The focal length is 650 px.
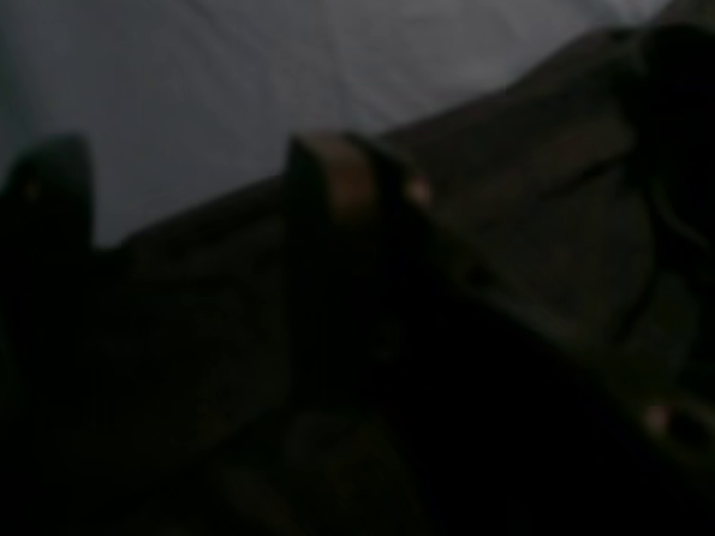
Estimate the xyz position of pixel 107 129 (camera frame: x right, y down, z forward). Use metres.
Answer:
(-0.078, -0.044, 0.192)

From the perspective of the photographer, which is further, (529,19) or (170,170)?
(529,19)

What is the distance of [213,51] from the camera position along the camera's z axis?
0.724 ft

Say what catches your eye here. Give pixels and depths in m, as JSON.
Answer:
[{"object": "dark shirt", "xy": [570, 174], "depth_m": 0.389}]

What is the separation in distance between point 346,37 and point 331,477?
0.572 ft

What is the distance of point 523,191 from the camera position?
1.168ft

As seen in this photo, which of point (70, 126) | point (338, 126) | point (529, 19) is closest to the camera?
point (70, 126)

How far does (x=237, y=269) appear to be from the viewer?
224mm

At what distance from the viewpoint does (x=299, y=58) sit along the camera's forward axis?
250 millimetres

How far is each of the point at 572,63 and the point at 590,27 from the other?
40 mm

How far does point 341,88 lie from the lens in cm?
26.6

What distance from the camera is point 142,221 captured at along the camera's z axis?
7.93 inches

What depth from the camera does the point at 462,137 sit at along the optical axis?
1.055 ft

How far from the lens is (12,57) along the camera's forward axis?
0.170m

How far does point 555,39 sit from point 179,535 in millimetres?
325

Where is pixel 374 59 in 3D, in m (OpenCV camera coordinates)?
(0.006, -0.088, 0.280)

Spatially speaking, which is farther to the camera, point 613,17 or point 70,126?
point 613,17

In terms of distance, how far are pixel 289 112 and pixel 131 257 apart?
86 mm
